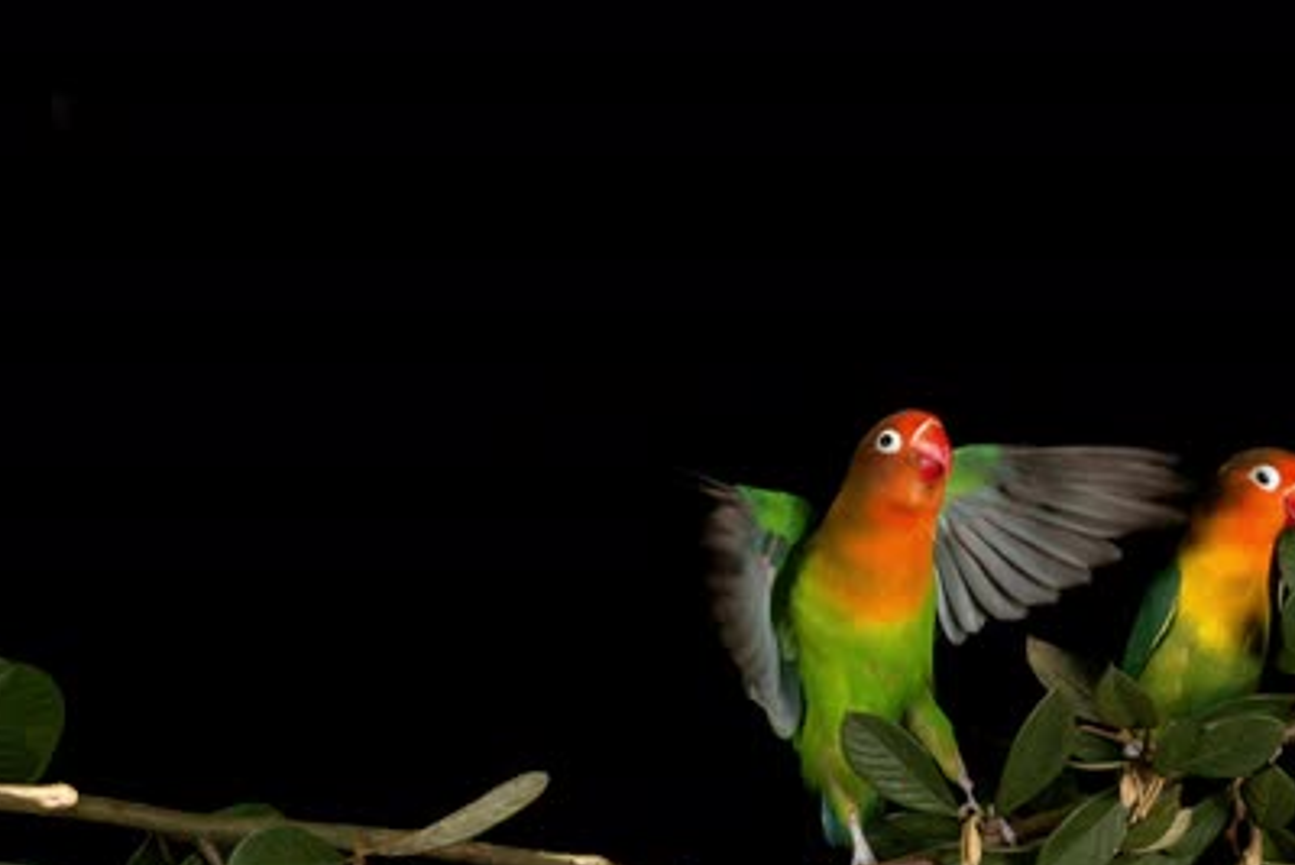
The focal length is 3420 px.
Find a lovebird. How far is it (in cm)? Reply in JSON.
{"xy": [908, 578], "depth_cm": 100.4}
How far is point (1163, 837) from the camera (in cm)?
93.3
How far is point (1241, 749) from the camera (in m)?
0.909
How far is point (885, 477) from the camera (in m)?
0.980
